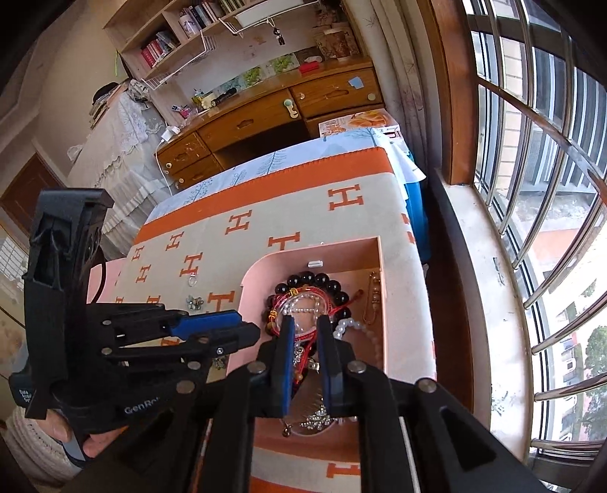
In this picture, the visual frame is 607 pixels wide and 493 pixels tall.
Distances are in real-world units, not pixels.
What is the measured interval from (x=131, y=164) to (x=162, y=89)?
52.0 centimetres

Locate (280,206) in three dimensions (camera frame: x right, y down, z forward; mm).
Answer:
(-36, -84, 346)

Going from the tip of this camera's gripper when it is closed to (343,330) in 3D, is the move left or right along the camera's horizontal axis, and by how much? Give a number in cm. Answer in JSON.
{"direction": "right", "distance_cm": 3.1}

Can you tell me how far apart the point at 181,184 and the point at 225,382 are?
1.41m

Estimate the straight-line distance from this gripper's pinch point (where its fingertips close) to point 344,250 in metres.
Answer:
0.10

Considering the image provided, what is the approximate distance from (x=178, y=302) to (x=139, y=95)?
139.1 centimetres

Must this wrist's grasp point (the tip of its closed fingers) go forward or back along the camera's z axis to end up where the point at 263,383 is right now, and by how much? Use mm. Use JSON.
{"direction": "back", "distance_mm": 54}

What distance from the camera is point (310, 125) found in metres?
0.86

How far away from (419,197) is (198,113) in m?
1.33

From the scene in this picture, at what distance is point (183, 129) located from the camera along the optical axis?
3.324 feet

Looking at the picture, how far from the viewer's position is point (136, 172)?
40.30 inches

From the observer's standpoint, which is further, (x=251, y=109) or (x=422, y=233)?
(x=251, y=109)

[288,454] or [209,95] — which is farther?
[209,95]

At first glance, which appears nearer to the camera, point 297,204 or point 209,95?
point 297,204

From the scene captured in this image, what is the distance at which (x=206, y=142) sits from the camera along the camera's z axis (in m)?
0.96

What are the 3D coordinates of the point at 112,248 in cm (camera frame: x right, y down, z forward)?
(-180.6, -12.5, 162.7)

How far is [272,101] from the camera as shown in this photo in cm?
77.8

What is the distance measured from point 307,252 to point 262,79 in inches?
56.48

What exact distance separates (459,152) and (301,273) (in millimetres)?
706

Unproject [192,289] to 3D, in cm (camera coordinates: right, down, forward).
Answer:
(-16.9, 4.2, 32.1)

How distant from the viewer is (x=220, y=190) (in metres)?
0.47

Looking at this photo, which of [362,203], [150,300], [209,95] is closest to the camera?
[362,203]

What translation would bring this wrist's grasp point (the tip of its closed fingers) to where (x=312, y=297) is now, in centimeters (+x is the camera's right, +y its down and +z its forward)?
(0.7, -0.1, 10.1)

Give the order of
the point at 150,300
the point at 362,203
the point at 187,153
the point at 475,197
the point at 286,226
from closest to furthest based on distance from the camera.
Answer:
the point at 362,203 < the point at 286,226 < the point at 150,300 < the point at 475,197 < the point at 187,153

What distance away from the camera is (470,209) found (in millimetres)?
607

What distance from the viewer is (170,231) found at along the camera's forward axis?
462mm

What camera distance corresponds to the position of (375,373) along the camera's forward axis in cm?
7.3
